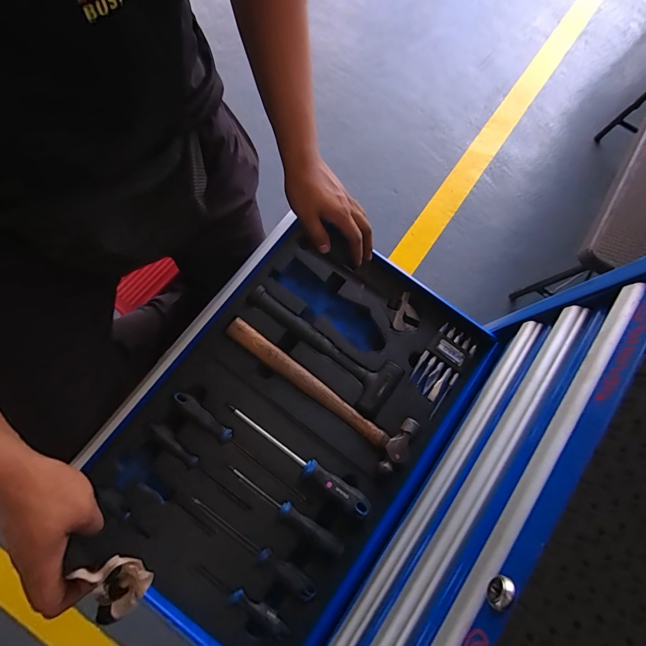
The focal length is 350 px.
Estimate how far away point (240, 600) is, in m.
0.467
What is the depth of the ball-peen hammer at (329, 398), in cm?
53.8
